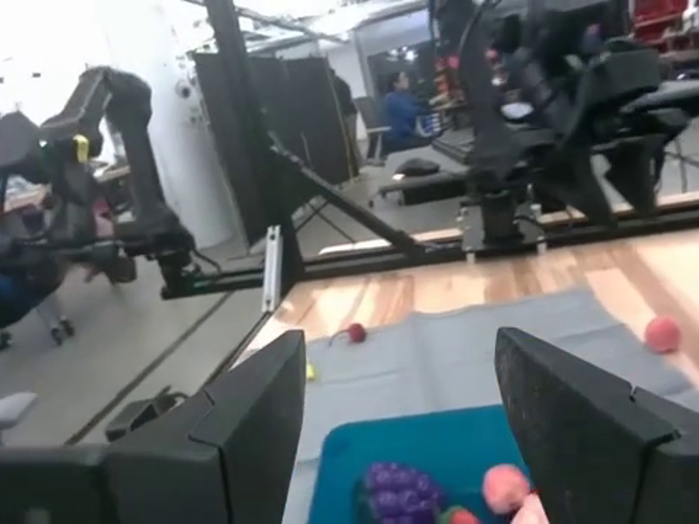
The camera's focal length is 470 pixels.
Which is more close to camera, point column 606, row 482 or point column 3, row 42?
Answer: point column 606, row 482
I'd like the distance from the camera to point column 561, row 338.
Answer: 49.4 cm
How far into the scene is point column 446, row 210, counting from the camera?
Answer: 107.1 cm
So is point column 564, row 450 further from the camera than 3 cm, would you say?
Answer: yes
